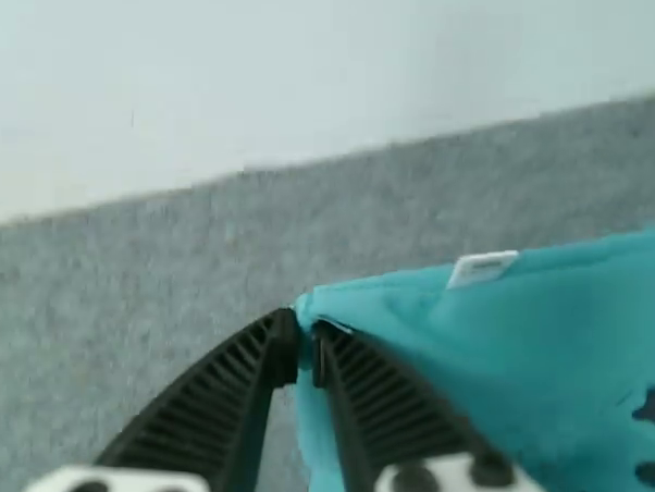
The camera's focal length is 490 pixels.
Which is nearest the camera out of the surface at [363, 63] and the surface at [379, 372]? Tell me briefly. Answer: The surface at [379, 372] is closest.
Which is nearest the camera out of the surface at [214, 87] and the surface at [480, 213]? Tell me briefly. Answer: The surface at [480, 213] is closest.
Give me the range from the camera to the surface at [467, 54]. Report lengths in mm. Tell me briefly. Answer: Approximately 276 mm.
